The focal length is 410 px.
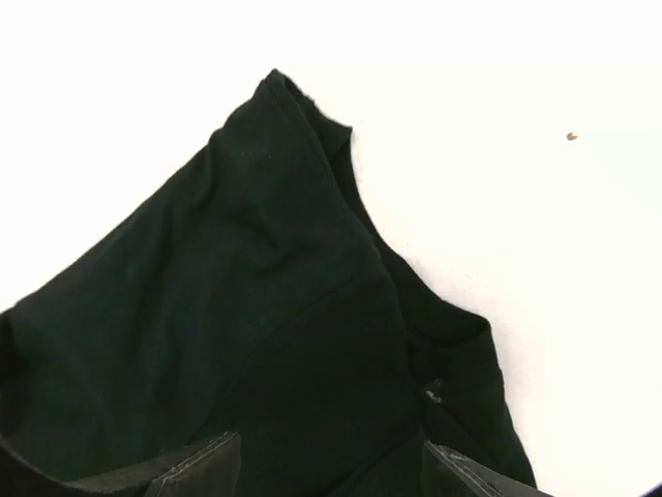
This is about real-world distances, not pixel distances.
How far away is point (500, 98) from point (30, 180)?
0.759 feet

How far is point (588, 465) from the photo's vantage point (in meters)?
0.236

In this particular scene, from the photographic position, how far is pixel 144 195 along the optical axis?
0.626 ft

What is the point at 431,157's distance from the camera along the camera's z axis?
20.8 centimetres

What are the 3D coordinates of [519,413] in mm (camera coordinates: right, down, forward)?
(108, 94, 228)

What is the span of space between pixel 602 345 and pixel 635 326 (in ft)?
0.075

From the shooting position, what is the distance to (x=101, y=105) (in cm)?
18.5

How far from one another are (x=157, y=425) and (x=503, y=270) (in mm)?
195

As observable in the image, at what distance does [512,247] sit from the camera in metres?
0.218

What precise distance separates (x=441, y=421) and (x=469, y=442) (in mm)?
18

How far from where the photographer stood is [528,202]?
0.217 m

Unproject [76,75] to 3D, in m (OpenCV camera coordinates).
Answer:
(-0.115, -0.078, 0.183)

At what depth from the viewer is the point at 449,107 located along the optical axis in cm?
20.7

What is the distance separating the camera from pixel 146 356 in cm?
19.7

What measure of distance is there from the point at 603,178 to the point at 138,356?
0.855 ft

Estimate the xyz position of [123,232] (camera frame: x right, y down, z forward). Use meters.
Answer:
(-0.095, -0.007, 0.188)

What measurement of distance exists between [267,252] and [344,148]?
64 millimetres

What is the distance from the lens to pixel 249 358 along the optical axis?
0.656 ft
